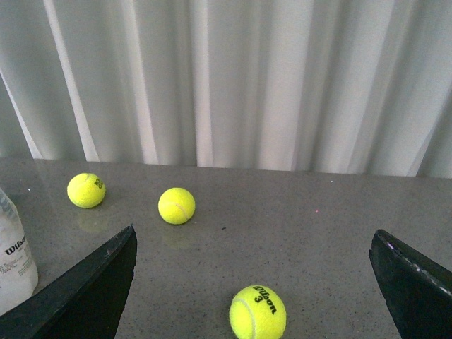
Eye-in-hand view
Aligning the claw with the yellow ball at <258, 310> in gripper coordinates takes 3 centimetres to the right and 23 centimetres down.
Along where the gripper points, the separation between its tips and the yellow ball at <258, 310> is 12 centimetres.
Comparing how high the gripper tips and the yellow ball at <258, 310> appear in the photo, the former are higher.
